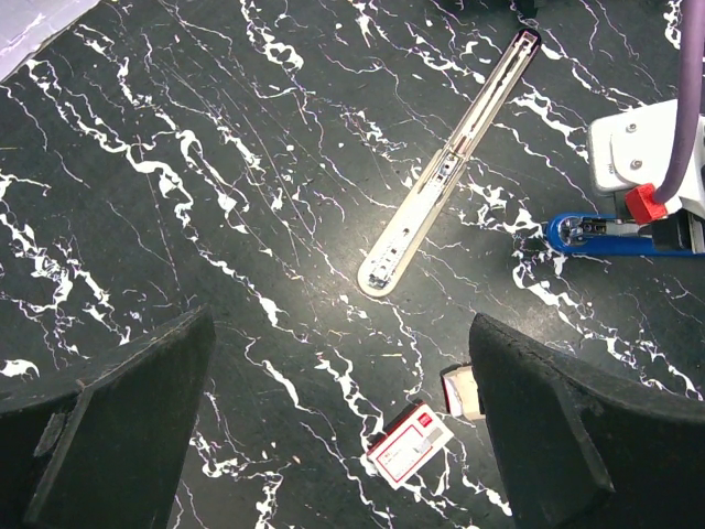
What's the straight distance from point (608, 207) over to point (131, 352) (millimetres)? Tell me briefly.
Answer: 430mm
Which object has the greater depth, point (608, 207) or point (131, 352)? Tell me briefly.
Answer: That's point (608, 207).
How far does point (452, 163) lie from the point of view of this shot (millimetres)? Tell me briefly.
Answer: 408mm, roughly.
